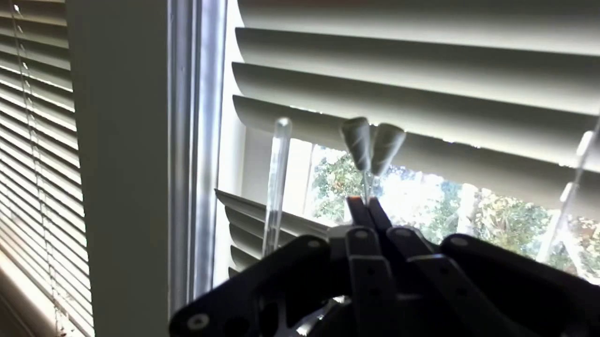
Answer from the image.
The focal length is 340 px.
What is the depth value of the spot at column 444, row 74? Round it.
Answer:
6 inches
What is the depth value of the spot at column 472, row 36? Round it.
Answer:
6 inches
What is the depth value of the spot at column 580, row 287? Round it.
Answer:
4 inches
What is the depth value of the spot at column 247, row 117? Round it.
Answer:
9 inches
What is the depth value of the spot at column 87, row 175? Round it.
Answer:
12 inches
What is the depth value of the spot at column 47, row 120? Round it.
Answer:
15 inches
